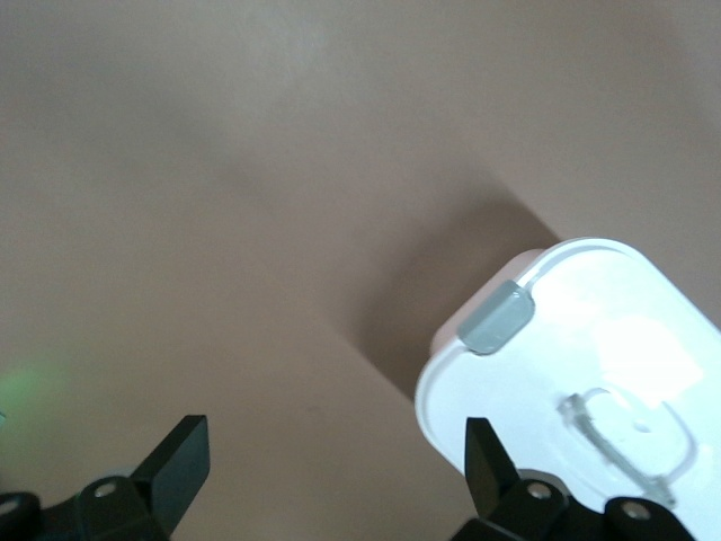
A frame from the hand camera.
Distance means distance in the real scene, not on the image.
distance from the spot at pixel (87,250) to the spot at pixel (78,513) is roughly 0.505 m
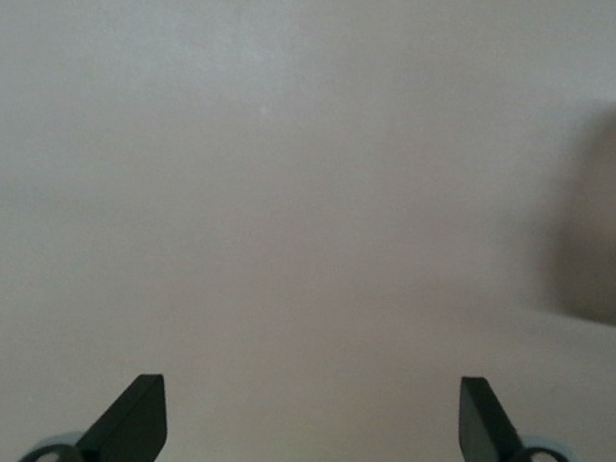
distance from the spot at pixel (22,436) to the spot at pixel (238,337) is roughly 0.346 m
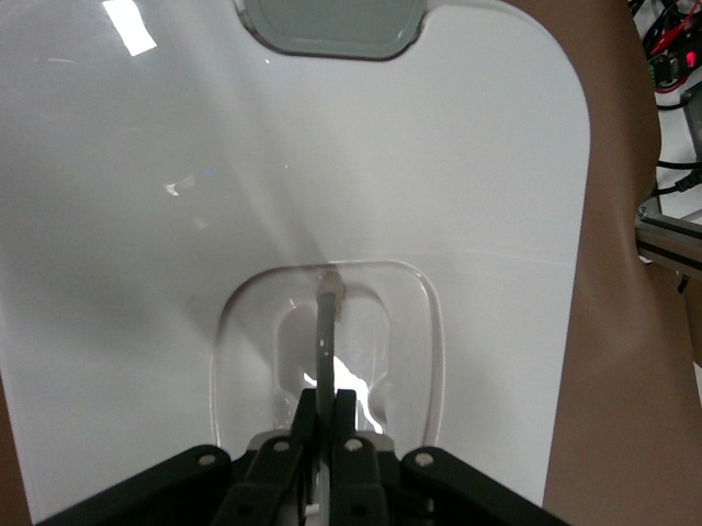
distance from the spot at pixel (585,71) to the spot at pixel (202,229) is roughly 0.459 m
